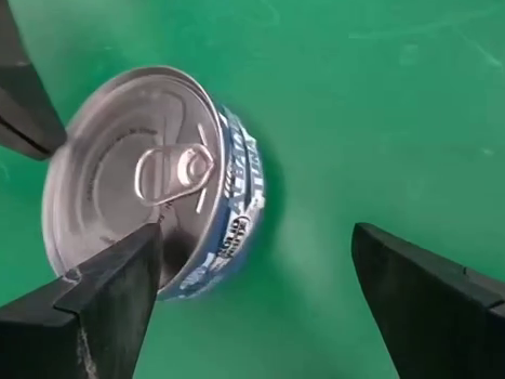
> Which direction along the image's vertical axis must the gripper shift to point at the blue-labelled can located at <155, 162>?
up
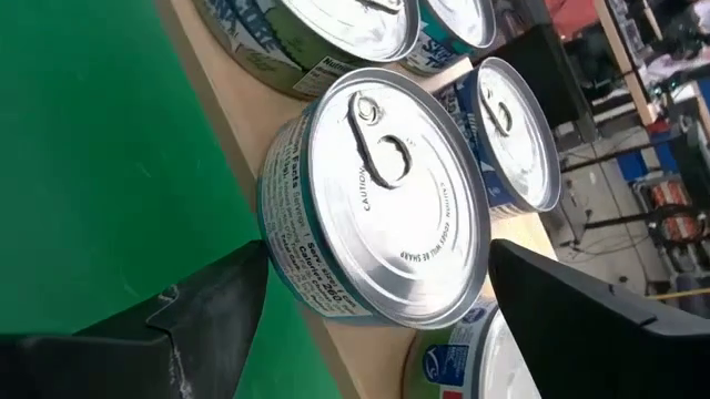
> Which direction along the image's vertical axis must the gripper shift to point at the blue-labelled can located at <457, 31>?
up
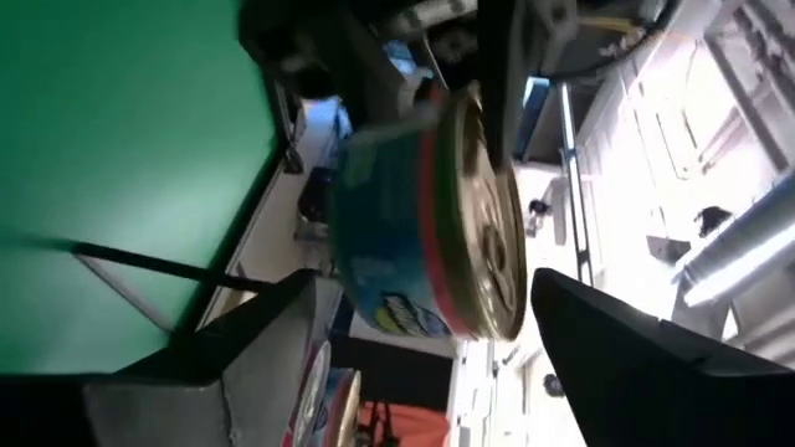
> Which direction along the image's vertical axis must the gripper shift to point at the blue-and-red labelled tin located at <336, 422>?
down
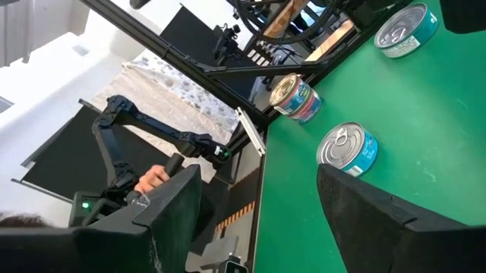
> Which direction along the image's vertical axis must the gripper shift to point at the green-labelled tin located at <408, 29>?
up
